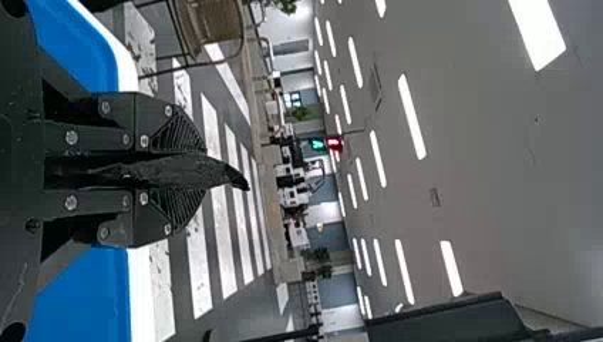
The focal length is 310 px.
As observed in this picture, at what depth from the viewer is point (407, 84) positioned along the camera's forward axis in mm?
4223

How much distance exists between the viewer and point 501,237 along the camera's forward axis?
274.5cm

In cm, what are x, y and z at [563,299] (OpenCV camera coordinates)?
(184.9, 92.3, 215.8)

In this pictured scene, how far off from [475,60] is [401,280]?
479.2cm

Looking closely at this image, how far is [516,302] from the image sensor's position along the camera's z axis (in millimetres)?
2703

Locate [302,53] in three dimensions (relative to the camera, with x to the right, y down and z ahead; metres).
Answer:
(0.000, -3.382, 8.970)

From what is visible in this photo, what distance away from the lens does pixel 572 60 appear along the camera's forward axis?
1780 mm

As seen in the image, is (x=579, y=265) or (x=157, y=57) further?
(x=157, y=57)

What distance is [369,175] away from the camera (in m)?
7.527

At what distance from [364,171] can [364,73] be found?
2.624 metres

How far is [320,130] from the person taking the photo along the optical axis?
9.824 m

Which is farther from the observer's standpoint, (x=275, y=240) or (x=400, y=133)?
(x=275, y=240)

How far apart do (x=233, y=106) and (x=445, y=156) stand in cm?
334.5

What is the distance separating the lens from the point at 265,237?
5645 millimetres

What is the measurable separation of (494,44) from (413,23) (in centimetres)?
157.3

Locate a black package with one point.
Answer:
[159,173]

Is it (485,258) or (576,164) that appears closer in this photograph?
(576,164)

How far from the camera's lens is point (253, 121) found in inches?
262.05
